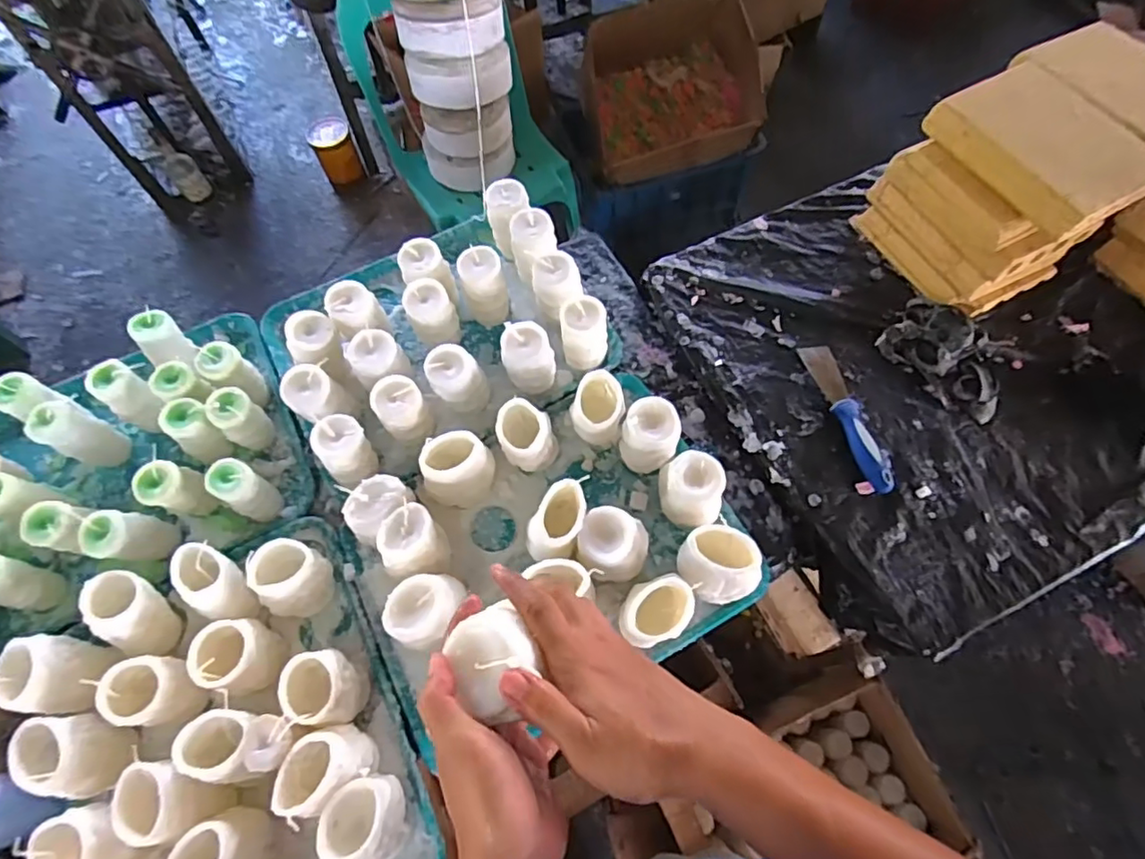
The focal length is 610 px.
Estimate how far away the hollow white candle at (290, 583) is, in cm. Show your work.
Opposite edges: (246, 579), (335, 579)
True size across the view ≈ 10.0 cm
Size in the image = 335 - 246 = 89 px
Distance = focal length * true size / size in the image = 610 * 10.0 / 89 = 68.5 cm
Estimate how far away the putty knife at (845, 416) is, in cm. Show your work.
Opposite edges: (816, 346), (882, 495)
True size across the view ≈ 20.1 cm
Size in the image = sqrt((882 - 816)^2 + (495 - 346)^2) = 163 px
Distance = focal length * true size / size in the image = 610 * 20.1 / 163 = 75.2 cm
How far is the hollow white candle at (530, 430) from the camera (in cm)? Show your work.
Opposite edges: (525, 398), (525, 472)
True size across the view ≈ 9.1 cm
Size in the image = 472 - 398 = 74 px
Distance = focal length * true size / size in the image = 610 * 9.1 / 74 = 75.0 cm
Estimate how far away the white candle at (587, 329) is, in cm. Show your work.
Opposite edges: (581, 295), (588, 371)
True size across the view ≈ 10.0 cm
Size in the image = sqrt((588 - 581)^2 + (371 - 295)^2) = 76 px
Distance = focal length * true size / size in the image = 610 * 10.0 / 76 = 80.3 cm
